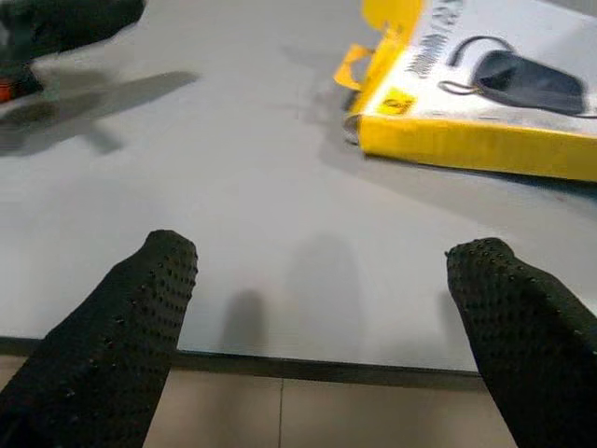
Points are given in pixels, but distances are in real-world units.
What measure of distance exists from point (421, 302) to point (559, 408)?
0.211 feet

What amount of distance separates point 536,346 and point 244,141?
155 millimetres

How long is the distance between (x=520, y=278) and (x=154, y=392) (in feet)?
0.242

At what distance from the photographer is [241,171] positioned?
6.83 inches

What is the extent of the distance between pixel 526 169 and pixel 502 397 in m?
0.123

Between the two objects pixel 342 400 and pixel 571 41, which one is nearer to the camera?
pixel 342 400

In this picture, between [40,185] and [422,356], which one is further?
[40,185]

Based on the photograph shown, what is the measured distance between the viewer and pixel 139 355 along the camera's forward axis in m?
0.066

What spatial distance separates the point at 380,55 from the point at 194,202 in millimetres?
129

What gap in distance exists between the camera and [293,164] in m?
0.177

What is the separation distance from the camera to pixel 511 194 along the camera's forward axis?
0.528ft

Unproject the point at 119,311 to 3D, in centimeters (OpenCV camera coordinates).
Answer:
(-3.0, 1.5, 6.3)

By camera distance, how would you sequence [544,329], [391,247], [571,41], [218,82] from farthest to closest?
[218,82]
[571,41]
[391,247]
[544,329]

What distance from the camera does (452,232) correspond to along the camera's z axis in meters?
0.146

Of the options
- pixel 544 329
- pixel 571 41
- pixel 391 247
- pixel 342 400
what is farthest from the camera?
pixel 571 41

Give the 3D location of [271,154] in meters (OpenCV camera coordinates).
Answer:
(-0.013, -0.032, 0.182)

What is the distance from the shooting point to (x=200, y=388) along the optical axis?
4.47 inches

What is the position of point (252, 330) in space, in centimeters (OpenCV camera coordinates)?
(-1.4, 3.5, 12.0)

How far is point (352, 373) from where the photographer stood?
0.115 meters

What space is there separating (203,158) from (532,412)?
15.6 cm

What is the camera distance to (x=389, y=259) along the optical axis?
138 millimetres

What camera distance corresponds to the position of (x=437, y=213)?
0.505 ft
